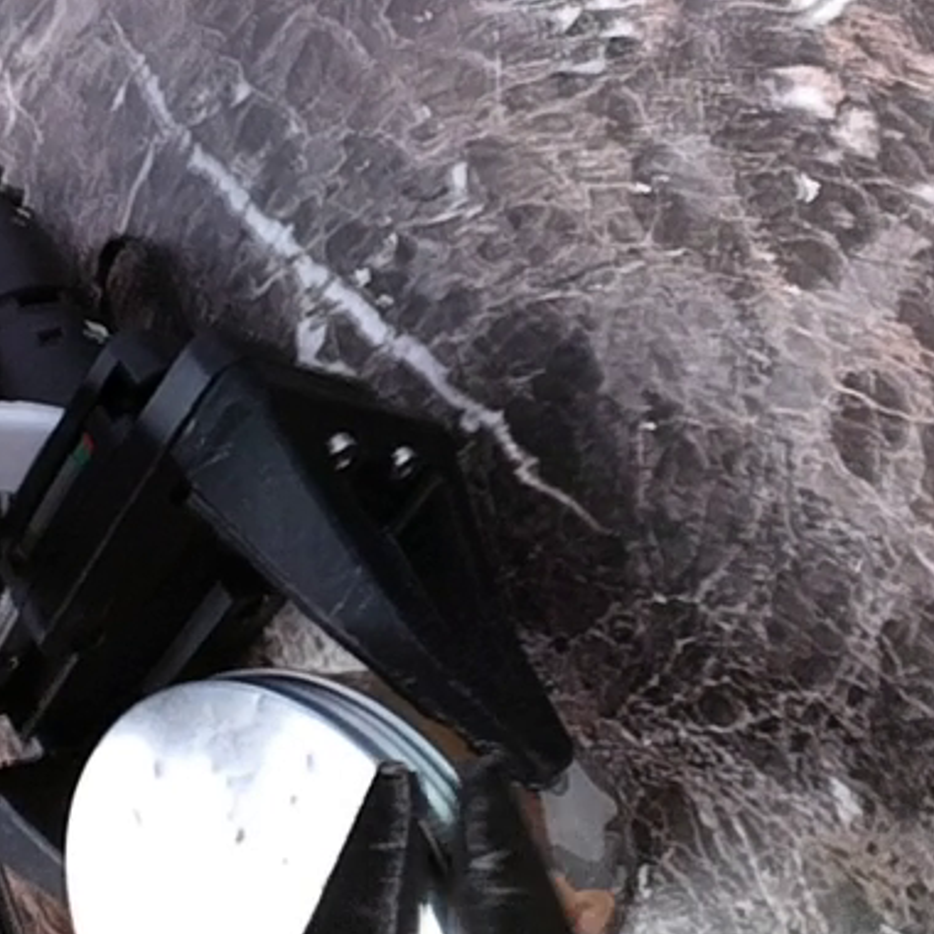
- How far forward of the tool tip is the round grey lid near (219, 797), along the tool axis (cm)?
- around 1.0 centimetres
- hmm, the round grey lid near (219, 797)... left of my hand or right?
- left
